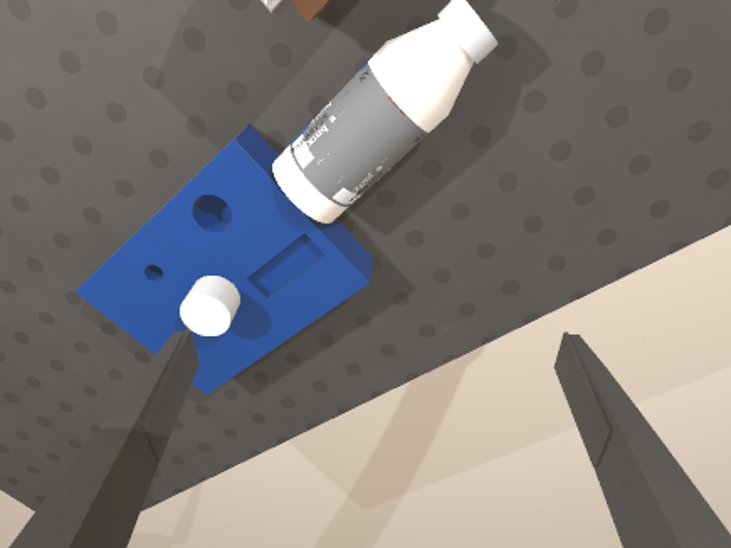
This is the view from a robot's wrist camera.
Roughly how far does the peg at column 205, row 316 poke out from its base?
~0.9 inches
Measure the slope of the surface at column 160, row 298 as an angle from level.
~0°
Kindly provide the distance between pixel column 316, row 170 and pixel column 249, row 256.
~3.0 inches
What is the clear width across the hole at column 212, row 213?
~0.9 inches
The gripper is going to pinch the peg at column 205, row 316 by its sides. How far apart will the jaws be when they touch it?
~1.2 inches
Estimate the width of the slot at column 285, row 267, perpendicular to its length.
~0.7 inches
